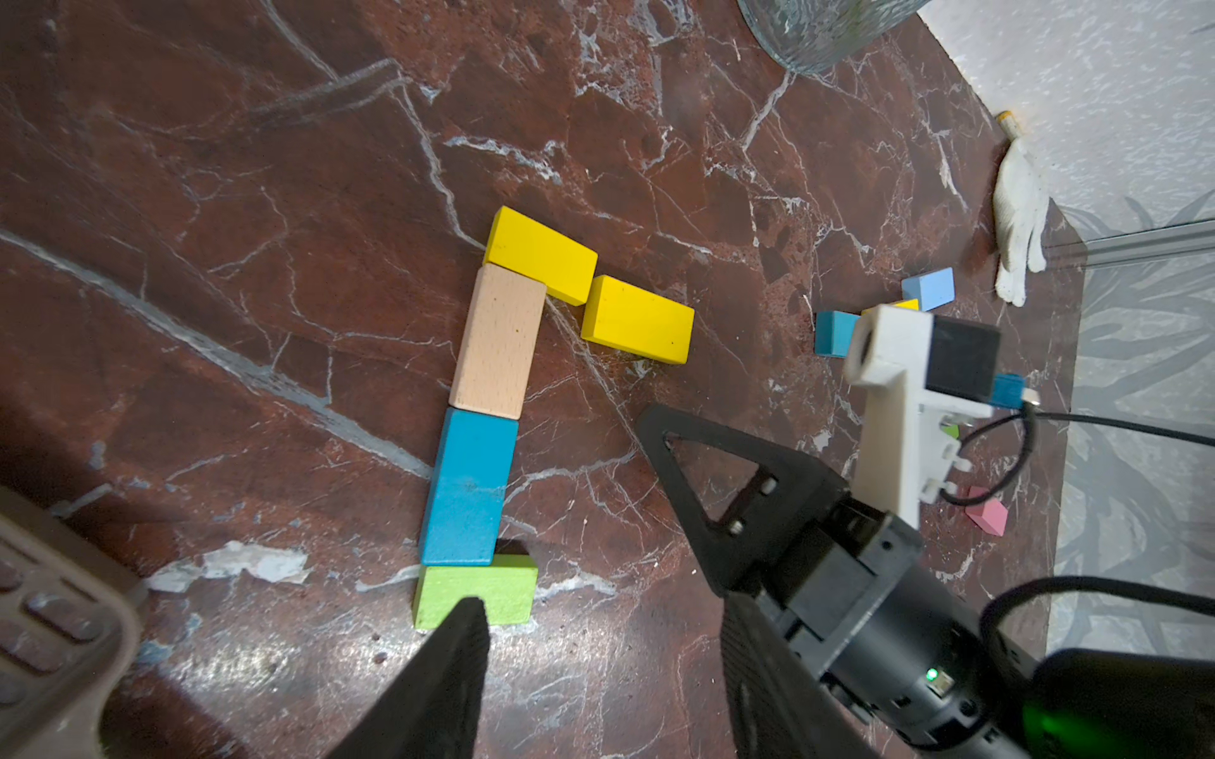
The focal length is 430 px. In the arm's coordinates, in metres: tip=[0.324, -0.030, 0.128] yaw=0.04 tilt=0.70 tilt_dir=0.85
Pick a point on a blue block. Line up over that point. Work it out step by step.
Blue block: at (462, 523)
Where the gripper would land: (485, 507)
Error right in the picture ≈ -0.009 m
Error up in the picture ≈ -0.006 m
Picture right, in the arm's axes = (cos(yaw), sin(yaw)) = (cos(0.04), sin(0.04)) = (0.999, 0.040)
Picture up, in the arm's axes = (-sin(yaw), cos(yaw)) = (-0.040, 0.999)
Move = error right × picture right + error up × picture up = -0.009 × (0.999, 0.040) + (-0.006) × (-0.040, 0.999) = (-0.009, -0.006) m
Target = tip + move = (0.324, -0.030) + (-0.009, -0.006) = (0.315, -0.036) m
Length of the move = √((-0.009)² + (-0.006)²) = 0.011 m
Lined up before the move (within 0.02 m)? 0.011 < 0.02, so yes
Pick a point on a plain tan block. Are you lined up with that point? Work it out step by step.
Plain tan block: at (508, 296)
Where the gripper would land: (485, 507)
Error right in the picture ≈ 0.009 m
Error up in the picture ≈ 0.085 m
Picture right, in the arm's axes = (cos(yaw), sin(yaw)) = (cos(0.04), sin(0.04)) = (0.999, 0.040)
Picture up, in the arm's axes = (-sin(yaw), cos(yaw)) = (-0.040, 0.999)
Move = error right × picture right + error up × picture up = 0.009 × (0.999, 0.040) + 0.085 × (-0.040, 0.999) = (0.006, 0.085) m
Target = tip + move = (0.324, -0.030) + (0.006, 0.085) = (0.330, 0.055) m
Length of the move = √(0.006² + 0.085²) = 0.085 m
Lined up (within 0.02 m)? 0.085 ≥ 0.02, so no
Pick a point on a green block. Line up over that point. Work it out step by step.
Green block: at (500, 583)
Where the gripper would land: (485, 507)
Error right in the picture ≈ 0.008 m
Error up in the picture ≈ -0.033 m
Picture right, in the arm's axes = (cos(yaw), sin(yaw)) = (cos(0.04), sin(0.04)) = (0.999, 0.040)
Picture up, in the arm's axes = (-sin(yaw), cos(yaw)) = (-0.040, 0.999)
Move = error right × picture right + error up × picture up = 0.008 × (0.999, 0.040) + (-0.033) × (-0.040, 0.999) = (0.009, -0.033) m
Target = tip + move = (0.324, -0.030) + (0.009, -0.033) = (0.333, -0.063) m
Length of the move = √(0.009² + (-0.033)²) = 0.034 m
Lined up before the move (within 0.02 m)? 0.034 ≥ 0.02, so no
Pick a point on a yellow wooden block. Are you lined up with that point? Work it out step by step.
Yellow wooden block: at (525, 248)
Where the gripper would land: (485, 507)
Error right in the picture ≈ 0.017 m
Error up in the picture ≈ 0.106 m
Picture right, in the arm's axes = (cos(yaw), sin(yaw)) = (cos(0.04), sin(0.04)) = (0.999, 0.040)
Picture up, in the arm's axes = (-sin(yaw), cos(yaw)) = (-0.040, 0.999)
Move = error right × picture right + error up × picture up = 0.017 × (0.999, 0.040) + 0.106 × (-0.040, 0.999) = (0.013, 0.107) m
Target = tip + move = (0.324, -0.030) + (0.013, 0.107) = (0.337, 0.077) m
Length of the move = √(0.013² + 0.107²) = 0.108 m
Lined up (within 0.02 m)? 0.108 ≥ 0.02, so no
